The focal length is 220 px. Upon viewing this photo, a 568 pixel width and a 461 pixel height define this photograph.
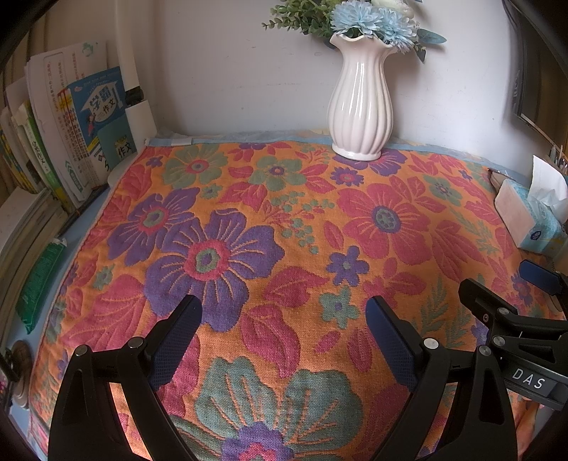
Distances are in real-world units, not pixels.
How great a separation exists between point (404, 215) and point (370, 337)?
13.3cm

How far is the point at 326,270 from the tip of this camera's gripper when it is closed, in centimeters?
4.5

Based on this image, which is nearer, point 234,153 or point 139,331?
point 139,331

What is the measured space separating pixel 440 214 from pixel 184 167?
33.0cm

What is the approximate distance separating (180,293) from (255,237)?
0.250 ft

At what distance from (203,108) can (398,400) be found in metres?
0.473

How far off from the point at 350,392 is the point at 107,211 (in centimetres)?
31.4

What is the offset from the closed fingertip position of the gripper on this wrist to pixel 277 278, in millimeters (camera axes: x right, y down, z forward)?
(-3, -5, 25)

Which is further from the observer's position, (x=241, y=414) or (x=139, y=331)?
(x=139, y=331)

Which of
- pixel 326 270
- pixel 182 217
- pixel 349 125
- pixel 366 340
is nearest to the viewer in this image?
pixel 366 340

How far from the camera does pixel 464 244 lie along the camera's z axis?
165 mm

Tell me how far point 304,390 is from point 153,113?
49.3 cm

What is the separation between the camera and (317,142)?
0.313 metres

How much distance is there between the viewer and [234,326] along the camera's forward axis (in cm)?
13.0

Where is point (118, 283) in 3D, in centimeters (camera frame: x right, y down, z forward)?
(-14.4, 4.1, 15.1)

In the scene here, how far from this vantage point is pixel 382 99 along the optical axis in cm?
20.9

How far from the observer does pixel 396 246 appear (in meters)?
0.169

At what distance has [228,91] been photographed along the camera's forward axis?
0.319m

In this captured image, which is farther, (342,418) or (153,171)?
(153,171)

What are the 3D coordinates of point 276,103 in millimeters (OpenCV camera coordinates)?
(-8, -237, 336)

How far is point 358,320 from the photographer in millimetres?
129

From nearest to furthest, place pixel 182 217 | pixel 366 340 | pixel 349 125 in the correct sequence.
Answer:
pixel 366 340 → pixel 182 217 → pixel 349 125

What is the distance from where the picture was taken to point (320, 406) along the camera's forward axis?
0.305 feet

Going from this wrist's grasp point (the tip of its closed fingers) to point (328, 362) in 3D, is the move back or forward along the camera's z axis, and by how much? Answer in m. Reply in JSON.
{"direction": "back", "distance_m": 0.019}

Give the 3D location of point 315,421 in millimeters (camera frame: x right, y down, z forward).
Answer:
(19, 102, 87)

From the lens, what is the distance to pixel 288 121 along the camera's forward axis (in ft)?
1.179

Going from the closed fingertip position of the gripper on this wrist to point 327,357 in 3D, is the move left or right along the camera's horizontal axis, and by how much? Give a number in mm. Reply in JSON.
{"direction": "right", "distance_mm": 28}
